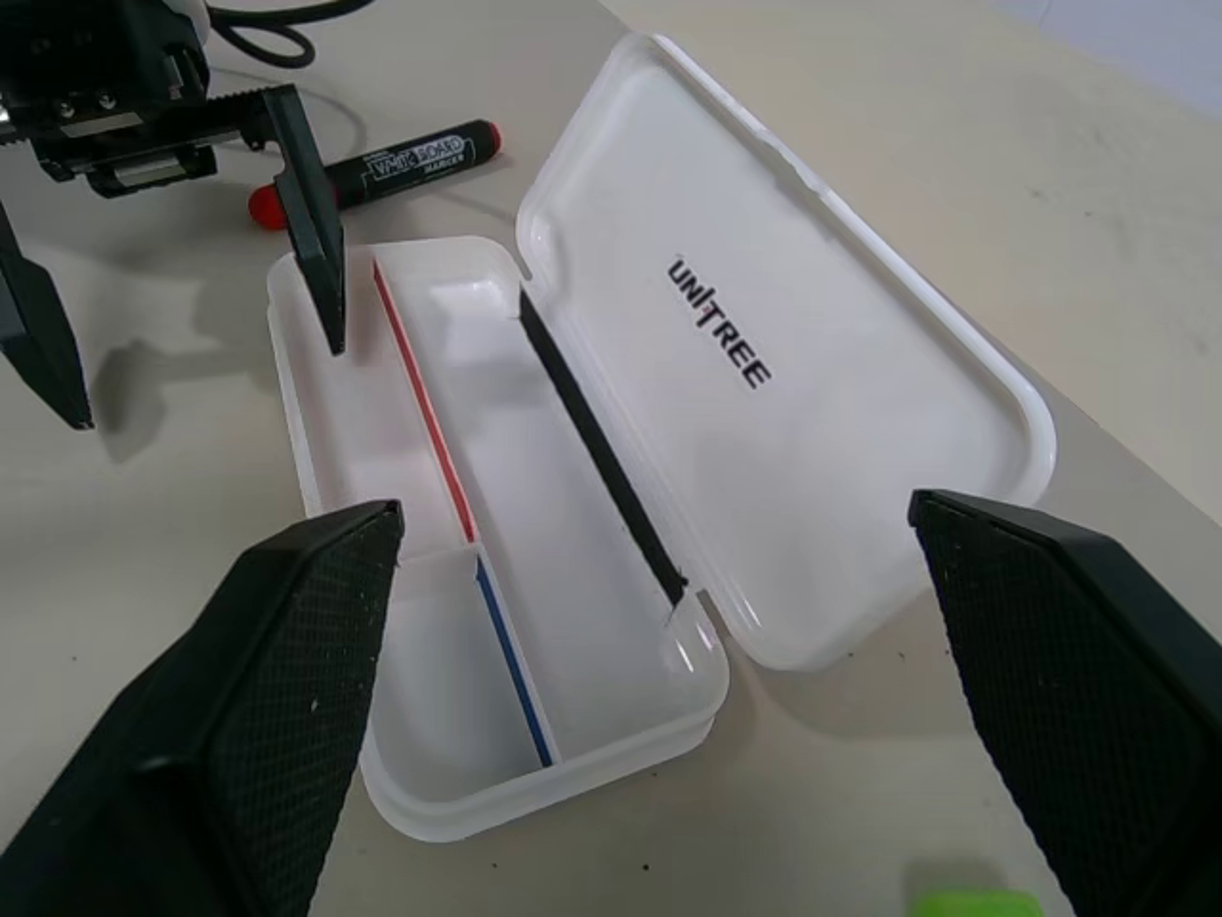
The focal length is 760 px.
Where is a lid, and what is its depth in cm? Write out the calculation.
Location: (778, 381)
Edge pixels: (624, 469), (870, 229)
Apparent span = sqrt((870 - 624)^2 + (469 - 229)^2) = 344 px
Real span ≈ 9.7 cm
Depth = focal length * real span / apparent span = 760 * 9.7 / 344 = 21.4 cm
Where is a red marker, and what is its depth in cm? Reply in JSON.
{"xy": [401, 167], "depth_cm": 32.3}
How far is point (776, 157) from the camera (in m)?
0.198
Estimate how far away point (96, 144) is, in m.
0.210
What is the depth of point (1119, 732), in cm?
6.3
